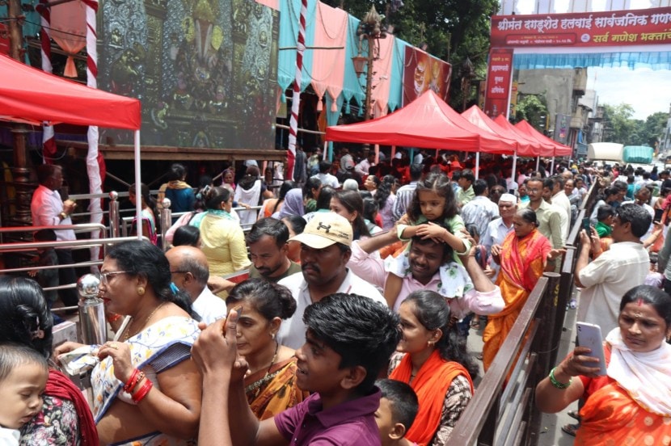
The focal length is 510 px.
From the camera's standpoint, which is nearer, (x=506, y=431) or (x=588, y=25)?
(x=506, y=431)

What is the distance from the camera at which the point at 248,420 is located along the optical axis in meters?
1.60

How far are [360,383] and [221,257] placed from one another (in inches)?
113

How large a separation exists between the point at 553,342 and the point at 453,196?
1.39 m

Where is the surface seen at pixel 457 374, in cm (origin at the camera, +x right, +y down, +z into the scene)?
(52, 64, 214)

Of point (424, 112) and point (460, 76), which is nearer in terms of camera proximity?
point (424, 112)

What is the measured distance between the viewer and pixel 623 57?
1778 cm

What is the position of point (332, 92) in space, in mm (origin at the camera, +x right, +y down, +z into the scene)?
(-80, -3706, 14336)

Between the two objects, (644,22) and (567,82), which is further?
(567,82)

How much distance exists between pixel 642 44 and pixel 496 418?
19121 millimetres

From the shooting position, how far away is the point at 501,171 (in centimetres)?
1408

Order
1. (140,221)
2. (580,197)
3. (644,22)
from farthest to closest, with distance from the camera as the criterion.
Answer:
1. (644,22)
2. (580,197)
3. (140,221)

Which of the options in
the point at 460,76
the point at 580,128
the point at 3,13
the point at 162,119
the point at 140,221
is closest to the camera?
the point at 140,221

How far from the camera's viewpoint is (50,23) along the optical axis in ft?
21.7

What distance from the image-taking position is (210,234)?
4.08m

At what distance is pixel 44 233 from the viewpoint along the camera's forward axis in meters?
5.09

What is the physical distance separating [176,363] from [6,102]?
9.75 feet

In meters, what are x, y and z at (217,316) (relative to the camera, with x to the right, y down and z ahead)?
(-0.65, 0.52, 2.79)

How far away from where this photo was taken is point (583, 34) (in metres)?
17.7

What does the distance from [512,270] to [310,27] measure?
10.5m

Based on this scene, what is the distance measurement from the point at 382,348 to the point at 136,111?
13.3 ft

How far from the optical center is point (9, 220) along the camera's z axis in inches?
257

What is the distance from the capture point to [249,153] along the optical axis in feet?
32.7
